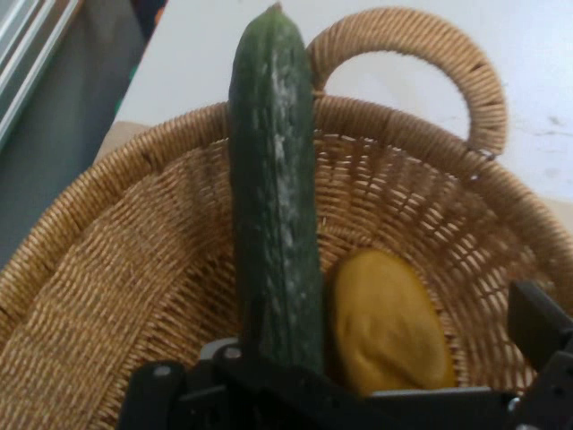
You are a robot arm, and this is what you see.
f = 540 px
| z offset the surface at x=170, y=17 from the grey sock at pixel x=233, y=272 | not in this picture |
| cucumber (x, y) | x=276, y=206 |
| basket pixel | x=117, y=296 |
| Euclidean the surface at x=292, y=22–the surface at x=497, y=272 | 162 millimeters |
